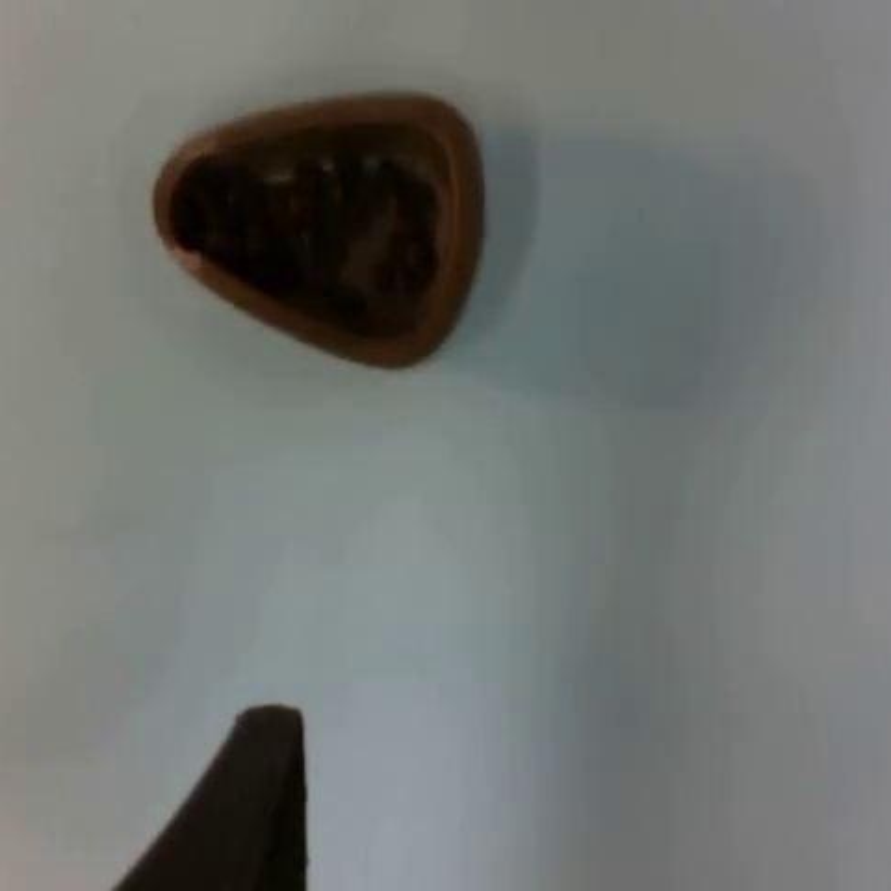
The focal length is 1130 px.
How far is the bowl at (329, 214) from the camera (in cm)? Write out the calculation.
Physical size: about 9.4 cm
Edges: (158, 230), (481, 230)
Size in pixels = 481 - 158 = 323 px
Distance = focal length * physical size / size in pixels = 1130 * 9.4 / 323 = 32.9 cm
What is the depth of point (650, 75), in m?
0.337
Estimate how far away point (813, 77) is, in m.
0.333
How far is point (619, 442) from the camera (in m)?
0.344
